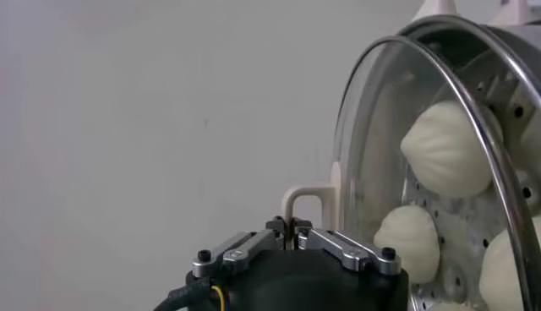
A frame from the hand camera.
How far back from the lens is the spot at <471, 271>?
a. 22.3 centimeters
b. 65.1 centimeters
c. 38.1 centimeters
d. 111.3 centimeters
a
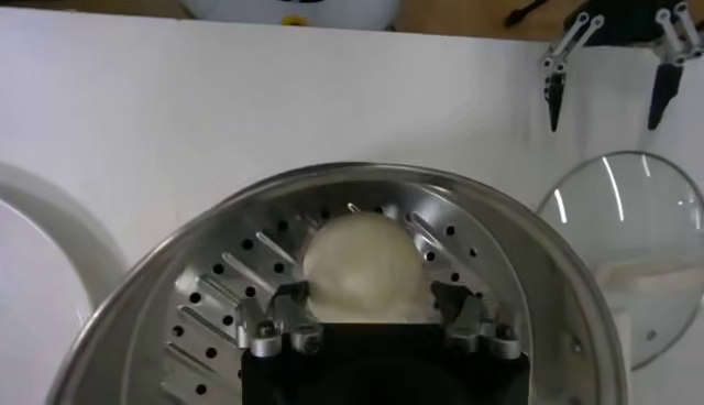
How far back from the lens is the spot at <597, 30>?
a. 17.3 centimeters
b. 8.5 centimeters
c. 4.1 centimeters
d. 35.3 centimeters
d
